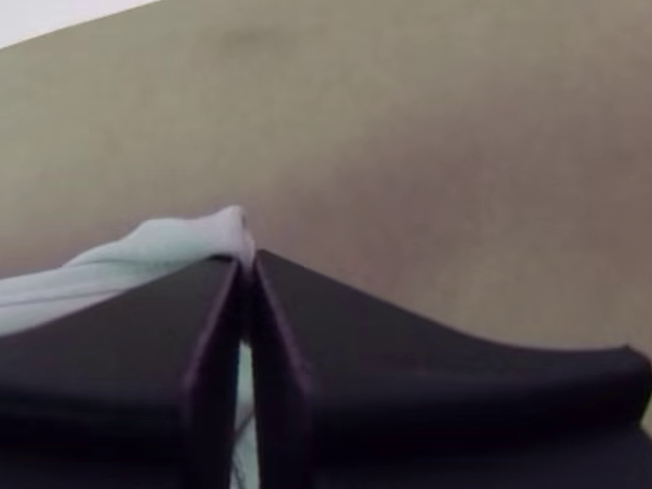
the point at (x=273, y=311) z-depth (inches) ... 3
nearest pick (the point at (x=609, y=286), the point at (x=471, y=484)) ... point at (x=471, y=484)
true distance the point at (x=273, y=311) to the point at (x=625, y=219) (inches) ... 4
depth order the point at (x=625, y=219) vs the point at (x=313, y=98) - farther ... point at (x=313, y=98)
the point at (x=471, y=484) / the point at (x=437, y=236) distance (inches) ... 4
dist the point at (x=609, y=286) to the point at (x=625, y=190) (inches) ... 1
